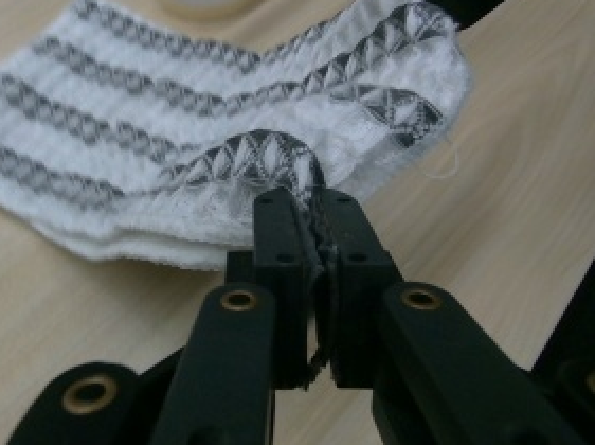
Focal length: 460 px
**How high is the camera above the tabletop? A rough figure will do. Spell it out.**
eighteen centimetres

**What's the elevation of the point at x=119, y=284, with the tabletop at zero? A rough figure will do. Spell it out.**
zero centimetres

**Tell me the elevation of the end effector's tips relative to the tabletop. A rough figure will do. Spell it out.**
eight centimetres

